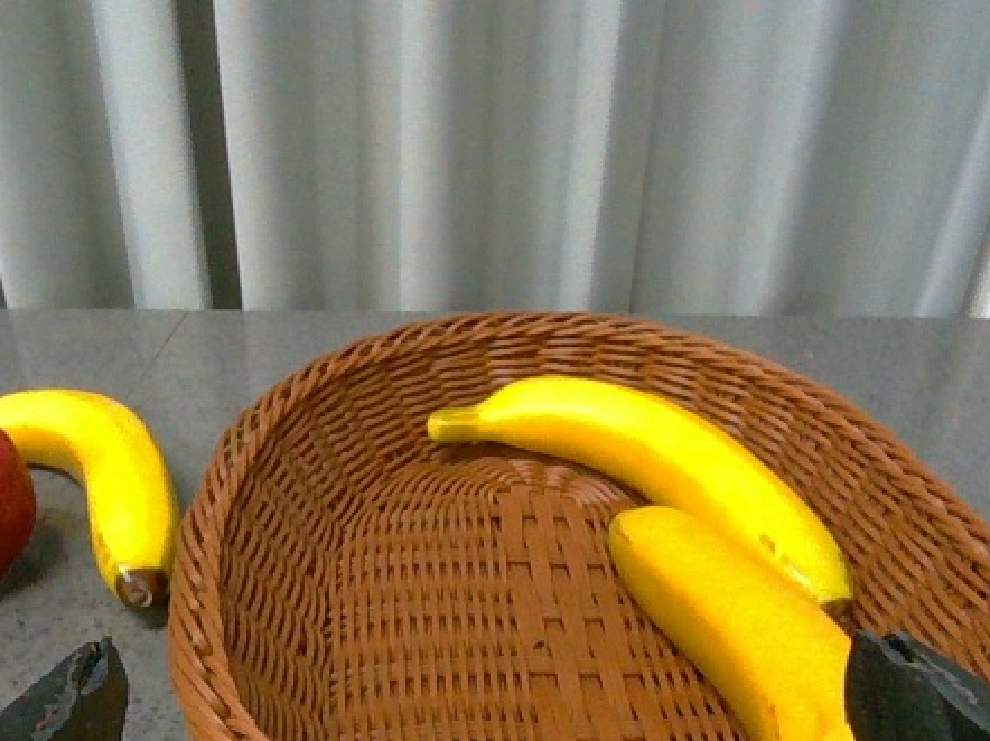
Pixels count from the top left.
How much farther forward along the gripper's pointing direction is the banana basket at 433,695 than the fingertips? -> About 140 millimetres.
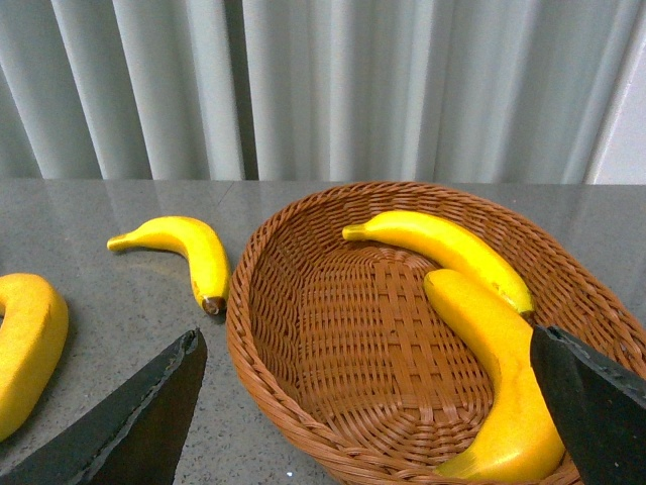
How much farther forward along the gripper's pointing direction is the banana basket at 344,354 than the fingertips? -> About 140 millimetres.
